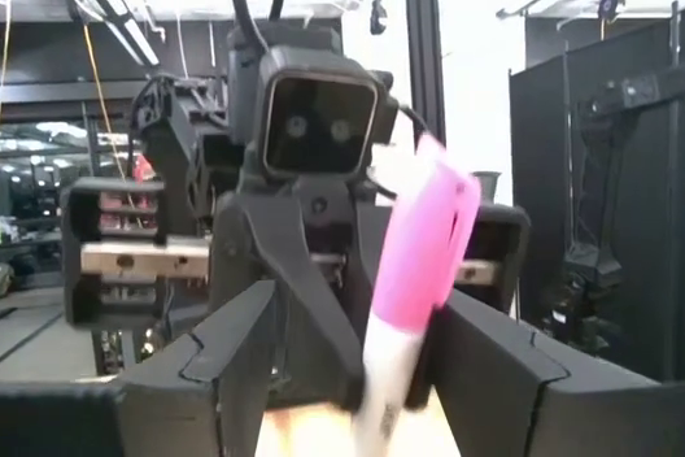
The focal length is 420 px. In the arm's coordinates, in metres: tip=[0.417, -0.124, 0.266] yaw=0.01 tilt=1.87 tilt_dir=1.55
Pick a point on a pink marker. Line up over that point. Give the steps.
Pink marker: at (440, 197)
Going straight down, the gripper lands at: (351, 309)
Gap right in the picture ≈ 0.016 m
Gap up in the picture ≈ -0.031 m (as if seen from straight overhead; perspective puts the point's pixel above the landing spot)
Picture right, in the arm's axes = (cos(yaw), sin(yaw)) = (cos(0.01), sin(0.01)) = (1.000, 0.010)
Picture up, in the arm's axes = (-sin(yaw), cos(yaw)) = (-0.010, 1.000)
Move = gap right × picture right + gap up × picture up = 0.016 × (1.000, 0.010) + (-0.031) × (-0.010, 1.000) = (0.016, -0.031) m
Goal = tip + move = (0.417, -0.124) + (0.016, -0.031) = (0.433, -0.155) m
Length of the move = √(0.016² + (-0.031)²) = 0.035 m
Lined up before moving (within 0.02 m)? 0.035 ≥ 0.02, so no
